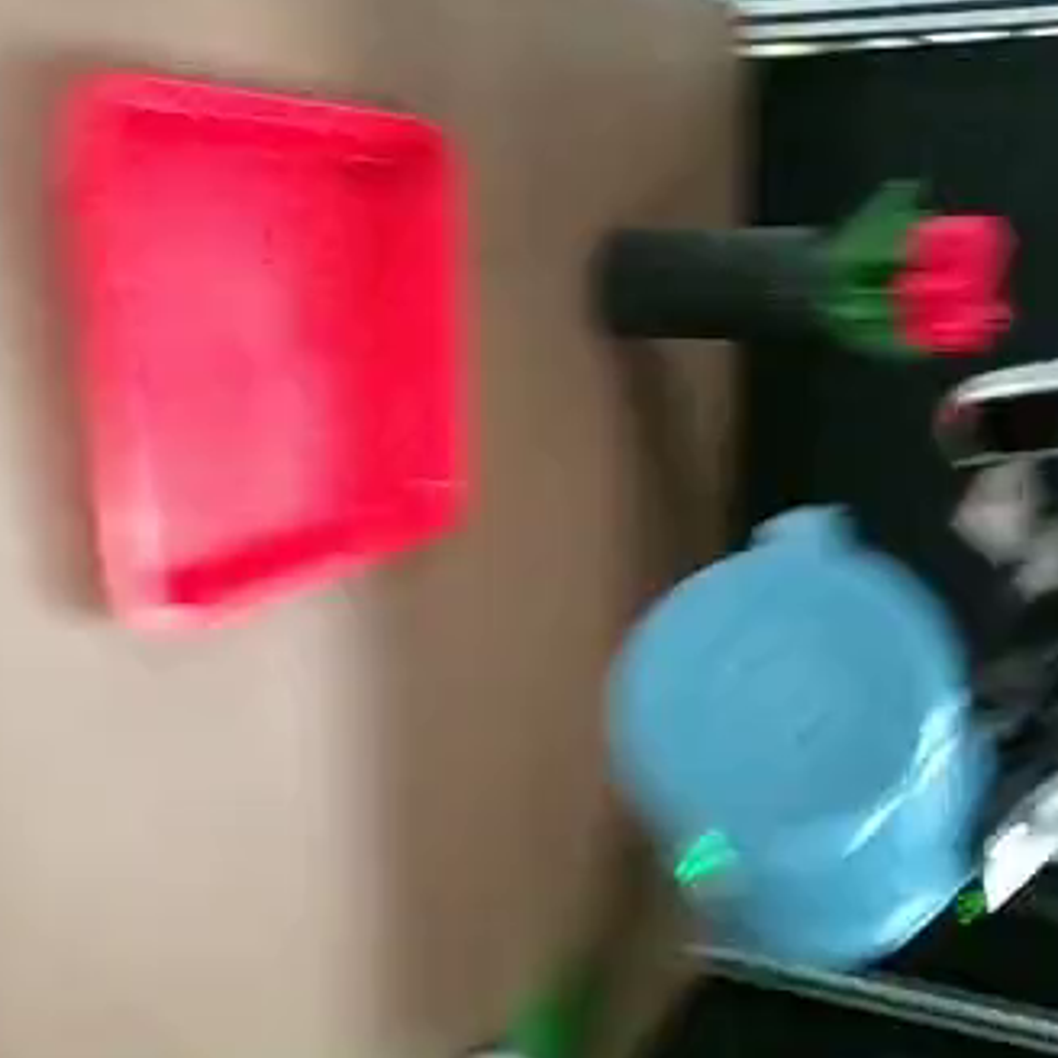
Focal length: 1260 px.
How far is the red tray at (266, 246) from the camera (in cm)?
67.0
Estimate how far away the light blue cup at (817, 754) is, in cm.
33.3
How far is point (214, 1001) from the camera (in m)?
0.763
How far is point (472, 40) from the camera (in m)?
0.882
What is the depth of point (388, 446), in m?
0.847
